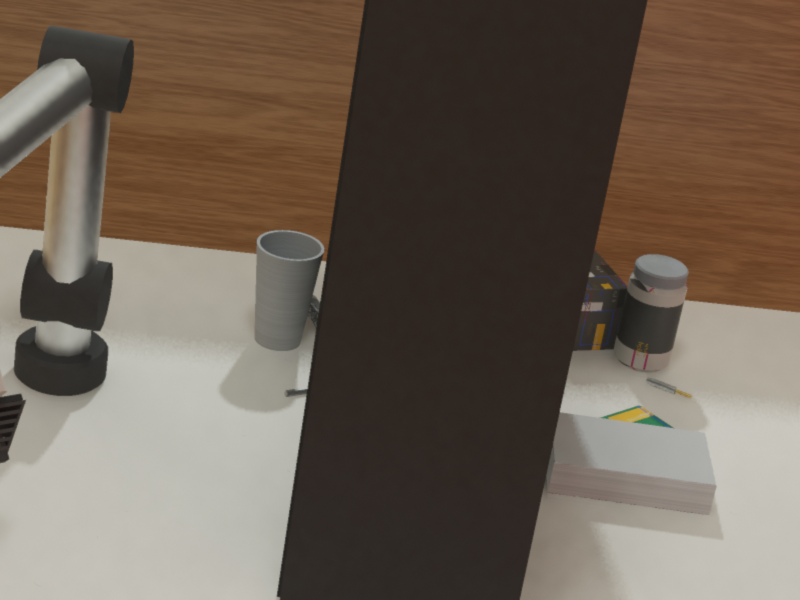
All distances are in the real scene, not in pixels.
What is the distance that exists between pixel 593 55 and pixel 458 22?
0.099 m

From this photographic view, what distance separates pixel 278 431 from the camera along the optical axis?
1954 millimetres

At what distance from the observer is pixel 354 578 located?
1692 mm

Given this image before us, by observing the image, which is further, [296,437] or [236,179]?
[236,179]

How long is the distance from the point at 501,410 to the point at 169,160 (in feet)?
3.272

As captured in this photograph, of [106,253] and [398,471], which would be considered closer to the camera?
[398,471]

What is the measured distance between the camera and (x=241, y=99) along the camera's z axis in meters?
2.475

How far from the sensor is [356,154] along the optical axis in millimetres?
1527

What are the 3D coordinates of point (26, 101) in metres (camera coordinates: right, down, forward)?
(-0.318, -0.169, 1.763)

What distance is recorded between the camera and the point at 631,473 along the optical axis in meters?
1.916

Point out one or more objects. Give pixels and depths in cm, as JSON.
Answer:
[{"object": "cup", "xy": [284, 287], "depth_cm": 205.3}, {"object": "plug", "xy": [666, 387], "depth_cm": 213.6}]

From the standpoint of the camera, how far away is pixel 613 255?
2.600m

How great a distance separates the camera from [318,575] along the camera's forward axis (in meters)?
1.694

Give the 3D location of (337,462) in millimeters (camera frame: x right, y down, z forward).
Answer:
(-50, 129, 1645)

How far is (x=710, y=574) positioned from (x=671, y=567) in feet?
0.116

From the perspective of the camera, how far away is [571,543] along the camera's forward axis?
185.7cm

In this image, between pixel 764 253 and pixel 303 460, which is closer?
pixel 303 460

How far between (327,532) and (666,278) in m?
0.592
